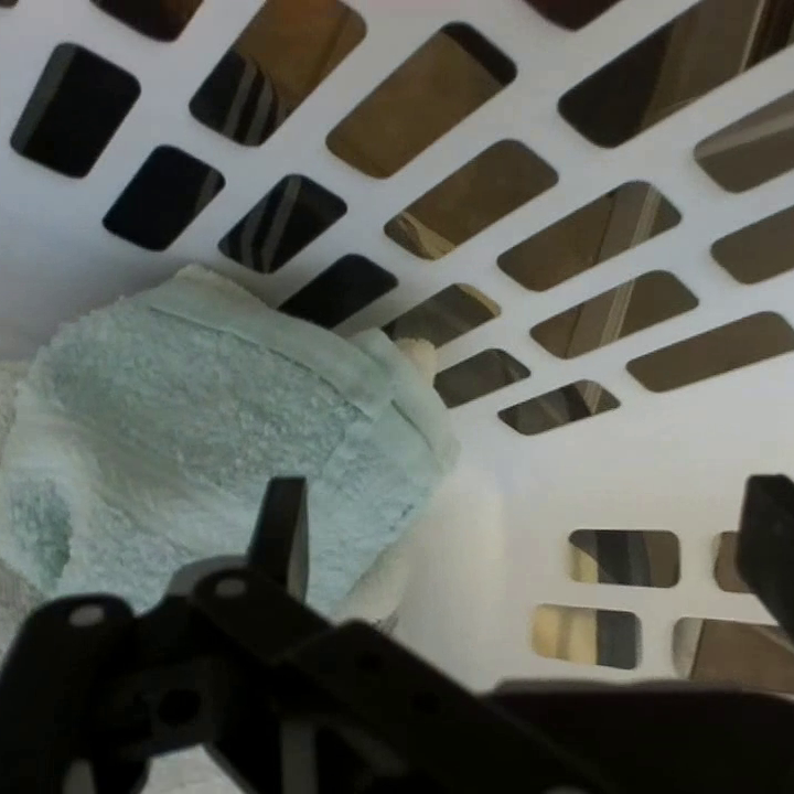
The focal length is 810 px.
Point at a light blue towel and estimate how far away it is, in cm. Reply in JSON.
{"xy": [192, 395], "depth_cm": 23.4}
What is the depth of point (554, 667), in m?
0.34
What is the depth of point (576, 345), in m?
0.28
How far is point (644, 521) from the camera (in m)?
0.32
